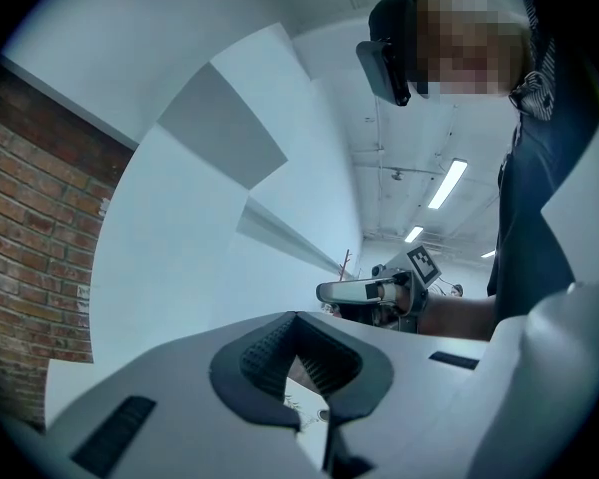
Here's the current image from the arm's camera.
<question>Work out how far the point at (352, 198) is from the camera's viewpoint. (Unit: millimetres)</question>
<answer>Around 2532 mm</answer>
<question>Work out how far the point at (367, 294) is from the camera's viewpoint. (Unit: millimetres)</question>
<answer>Around 178 mm</answer>
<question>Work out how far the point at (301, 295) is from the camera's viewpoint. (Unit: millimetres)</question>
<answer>Around 1666 mm</answer>
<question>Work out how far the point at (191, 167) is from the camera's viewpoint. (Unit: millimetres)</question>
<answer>Around 362 mm</answer>
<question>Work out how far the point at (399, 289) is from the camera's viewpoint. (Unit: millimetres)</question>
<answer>Around 188 mm</answer>
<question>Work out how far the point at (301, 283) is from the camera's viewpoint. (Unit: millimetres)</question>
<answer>Around 1608 mm</answer>
